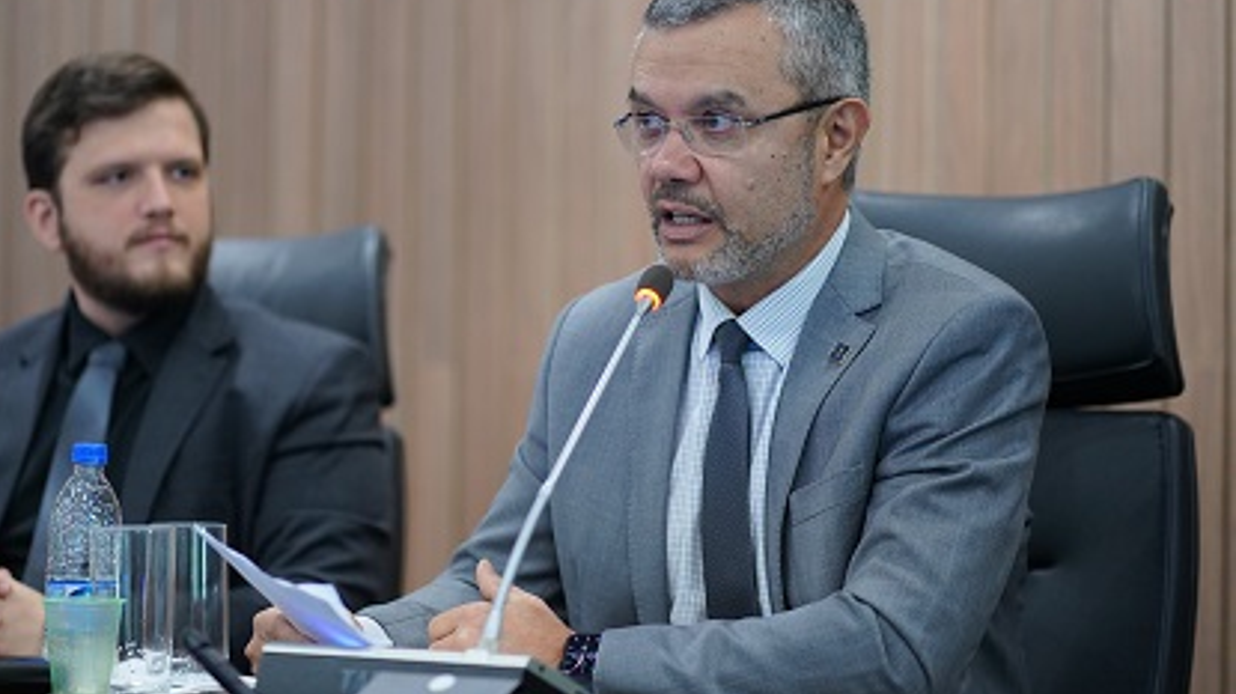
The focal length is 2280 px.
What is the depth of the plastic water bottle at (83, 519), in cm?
272.9
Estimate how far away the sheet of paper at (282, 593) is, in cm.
224.4
